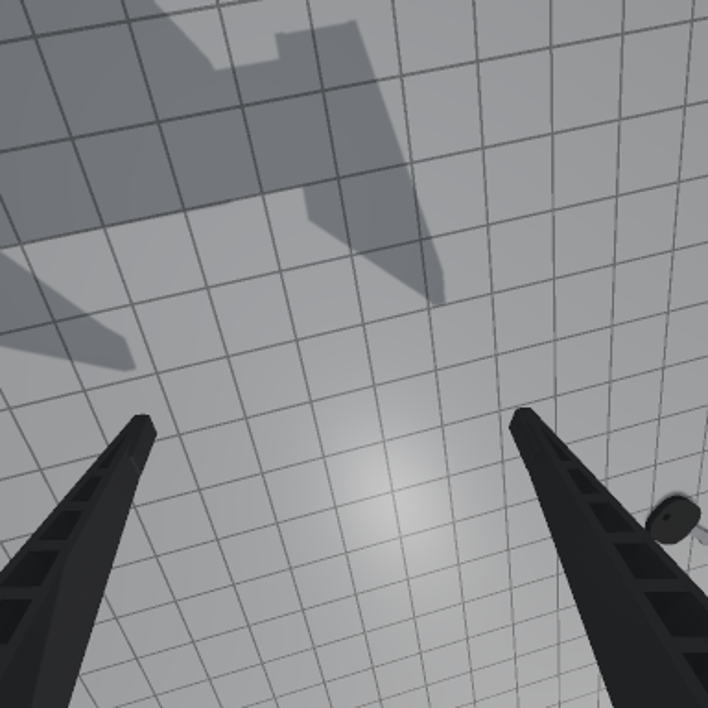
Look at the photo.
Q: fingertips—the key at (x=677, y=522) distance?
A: ~192 mm
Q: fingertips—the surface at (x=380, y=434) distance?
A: ~43 mm
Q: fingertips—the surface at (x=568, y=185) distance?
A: ~115 mm
